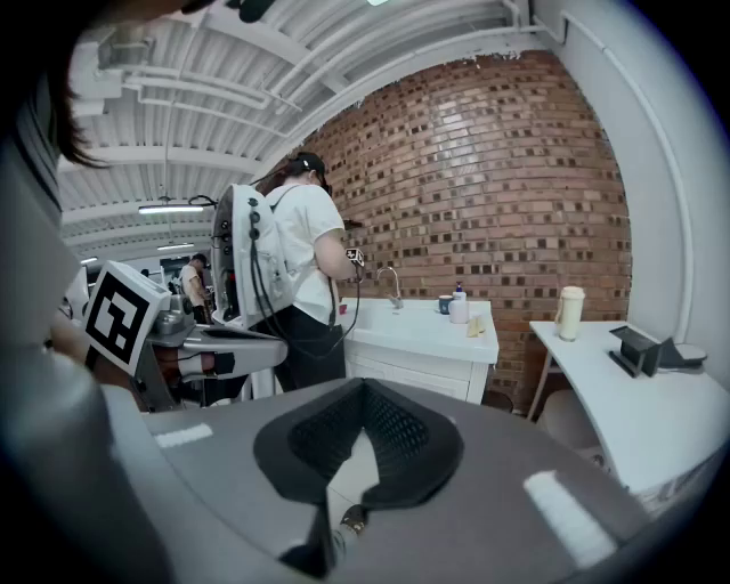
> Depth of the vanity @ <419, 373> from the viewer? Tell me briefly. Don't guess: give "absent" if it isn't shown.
Estimated at 0.576 m.
